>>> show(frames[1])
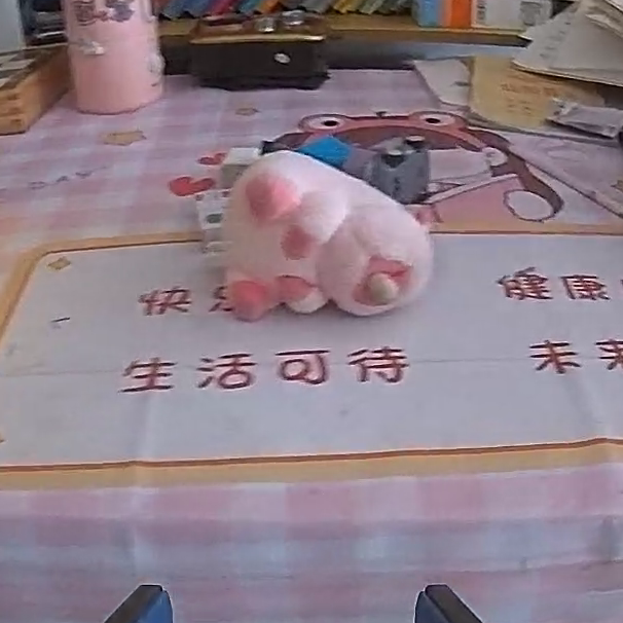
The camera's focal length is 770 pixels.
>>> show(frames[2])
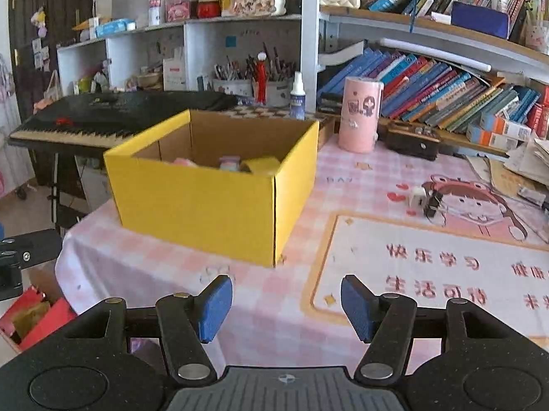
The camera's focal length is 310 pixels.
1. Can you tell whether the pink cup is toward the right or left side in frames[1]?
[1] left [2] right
1
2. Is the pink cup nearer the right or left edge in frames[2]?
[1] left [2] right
2
